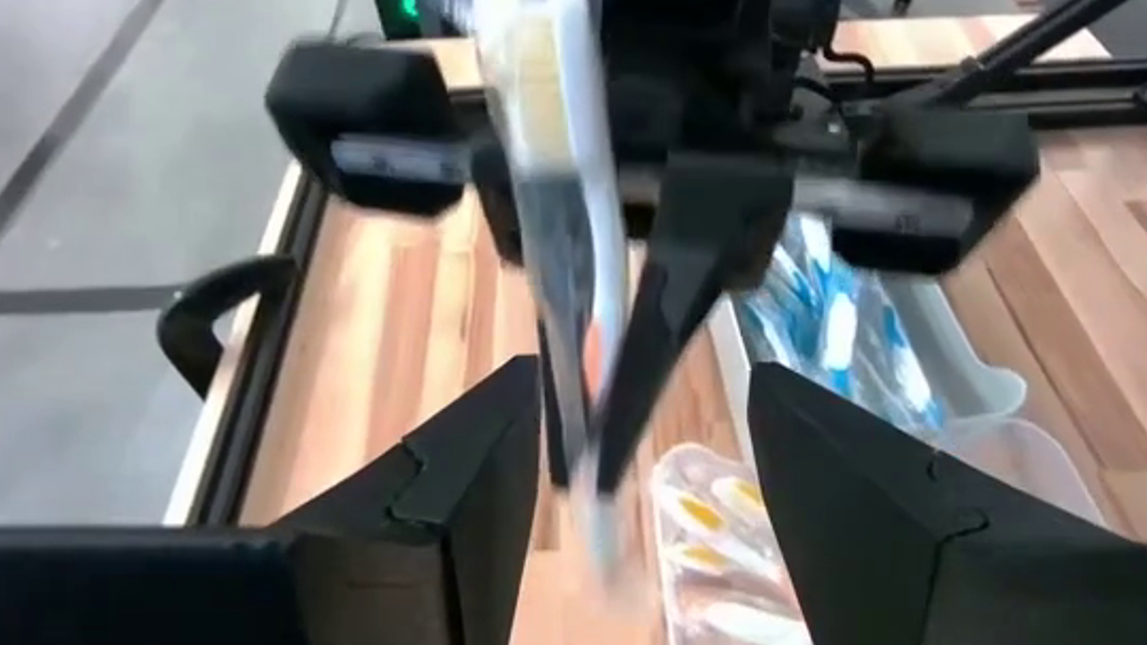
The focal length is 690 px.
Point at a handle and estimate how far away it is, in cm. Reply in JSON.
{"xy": [260, 275], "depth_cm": 47.1}
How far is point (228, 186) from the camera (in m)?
1.879
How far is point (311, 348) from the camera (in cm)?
46.9
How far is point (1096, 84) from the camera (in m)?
0.614
